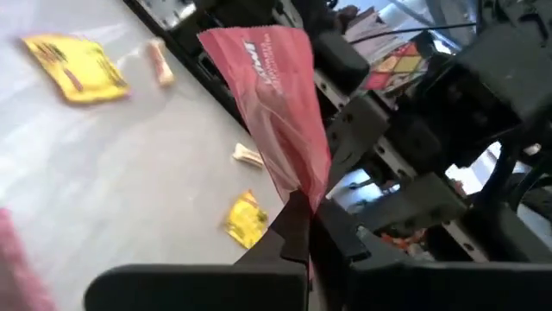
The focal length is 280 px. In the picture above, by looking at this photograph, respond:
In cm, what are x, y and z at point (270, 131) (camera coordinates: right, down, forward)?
(-0.3, -1.0, 10.4)

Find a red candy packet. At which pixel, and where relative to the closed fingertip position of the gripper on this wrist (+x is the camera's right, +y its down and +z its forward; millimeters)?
[276, 112], offset (-11, -35, -10)

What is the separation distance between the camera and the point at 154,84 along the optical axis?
0.377 meters

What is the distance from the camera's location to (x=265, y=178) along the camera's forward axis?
0.503 meters

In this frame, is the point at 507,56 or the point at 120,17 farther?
the point at 120,17

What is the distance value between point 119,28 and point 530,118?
17.13 inches

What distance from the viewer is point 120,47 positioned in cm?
35.3

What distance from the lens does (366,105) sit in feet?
0.551

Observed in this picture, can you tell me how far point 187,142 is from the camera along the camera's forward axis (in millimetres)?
377

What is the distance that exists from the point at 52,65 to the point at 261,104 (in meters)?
0.271

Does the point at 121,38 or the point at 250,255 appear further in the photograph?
the point at 121,38

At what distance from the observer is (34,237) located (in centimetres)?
19.7

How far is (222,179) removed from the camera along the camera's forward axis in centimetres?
40.3

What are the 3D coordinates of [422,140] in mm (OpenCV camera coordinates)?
(89, -11, 171)

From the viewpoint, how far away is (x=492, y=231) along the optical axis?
0.162 m

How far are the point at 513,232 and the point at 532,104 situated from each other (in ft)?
0.250

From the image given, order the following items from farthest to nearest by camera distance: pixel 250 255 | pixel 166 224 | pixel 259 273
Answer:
pixel 166 224
pixel 250 255
pixel 259 273

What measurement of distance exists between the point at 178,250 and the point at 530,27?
1.126ft
